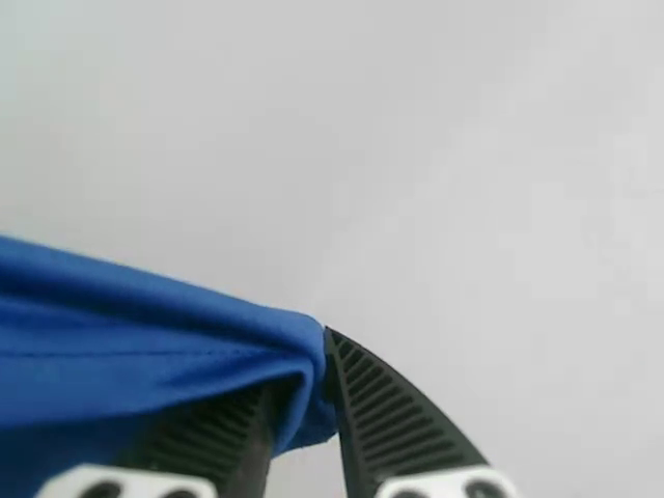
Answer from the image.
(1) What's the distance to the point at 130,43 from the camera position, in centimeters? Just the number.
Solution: 39.7
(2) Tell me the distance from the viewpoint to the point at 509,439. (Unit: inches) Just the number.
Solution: 18.8
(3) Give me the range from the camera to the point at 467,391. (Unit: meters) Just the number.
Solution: 0.473
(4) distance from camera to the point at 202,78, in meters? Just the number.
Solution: 0.422
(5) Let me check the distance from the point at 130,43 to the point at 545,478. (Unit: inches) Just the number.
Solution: 22.4
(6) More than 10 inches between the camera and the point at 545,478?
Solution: Yes
